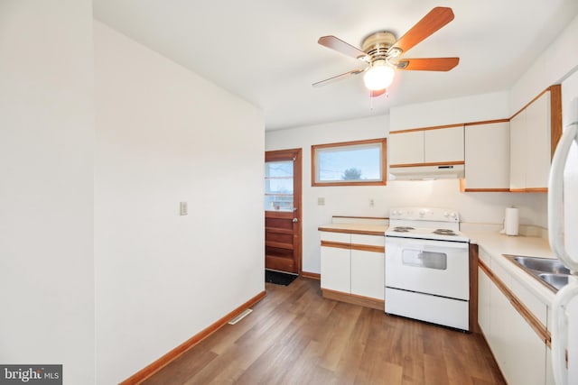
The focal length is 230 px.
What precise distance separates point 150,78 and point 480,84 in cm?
296

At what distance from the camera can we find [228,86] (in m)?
2.32

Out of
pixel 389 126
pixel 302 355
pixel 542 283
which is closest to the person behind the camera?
pixel 542 283

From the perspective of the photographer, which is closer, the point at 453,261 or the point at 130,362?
the point at 130,362

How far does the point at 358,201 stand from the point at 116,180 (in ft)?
9.30

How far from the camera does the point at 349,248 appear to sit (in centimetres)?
282

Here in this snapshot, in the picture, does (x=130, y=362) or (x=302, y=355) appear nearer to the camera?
(x=130, y=362)

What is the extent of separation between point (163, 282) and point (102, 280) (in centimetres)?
44

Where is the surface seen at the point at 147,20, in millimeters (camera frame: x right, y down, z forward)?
(-871, -1063, 1422)

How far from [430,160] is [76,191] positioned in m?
3.04

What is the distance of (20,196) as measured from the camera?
80cm

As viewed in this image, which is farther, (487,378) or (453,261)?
(453,261)

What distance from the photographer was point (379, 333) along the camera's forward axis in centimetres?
223

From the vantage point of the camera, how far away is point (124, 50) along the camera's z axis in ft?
5.13

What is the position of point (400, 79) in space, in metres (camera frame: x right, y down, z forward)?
(1.04, -1.06, 2.16)

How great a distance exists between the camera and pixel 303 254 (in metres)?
3.73

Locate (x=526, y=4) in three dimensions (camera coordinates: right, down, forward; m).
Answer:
(1.32, -1.04, 1.28)

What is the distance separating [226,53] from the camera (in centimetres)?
177

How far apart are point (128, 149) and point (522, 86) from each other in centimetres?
333

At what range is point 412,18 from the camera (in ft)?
4.55

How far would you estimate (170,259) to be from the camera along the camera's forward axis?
186 centimetres

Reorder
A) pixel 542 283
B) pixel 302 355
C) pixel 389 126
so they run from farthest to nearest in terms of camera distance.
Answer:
pixel 389 126 > pixel 302 355 > pixel 542 283

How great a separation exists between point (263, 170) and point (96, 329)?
84.9 inches
